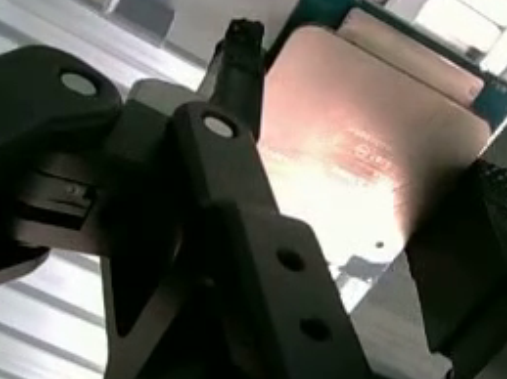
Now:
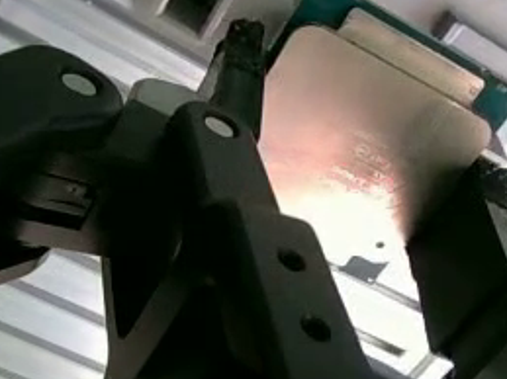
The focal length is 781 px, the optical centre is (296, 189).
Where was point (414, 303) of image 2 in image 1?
hidden
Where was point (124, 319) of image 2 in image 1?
on the gripper
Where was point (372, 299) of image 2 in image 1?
hidden
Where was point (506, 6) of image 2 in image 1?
out of view
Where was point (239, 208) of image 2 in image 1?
on the gripper
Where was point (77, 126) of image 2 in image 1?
on the gripper
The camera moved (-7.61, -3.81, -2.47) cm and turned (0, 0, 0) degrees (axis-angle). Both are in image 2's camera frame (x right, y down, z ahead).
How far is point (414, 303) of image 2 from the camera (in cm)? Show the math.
Same point in image 1: hidden, so can't triangulate
Estimated depth ≈ 51.4 cm
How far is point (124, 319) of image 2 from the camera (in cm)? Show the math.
Same point in image 1: it moves with the camera, so can't triangulate
Estimated depth ≈ 10.5 cm
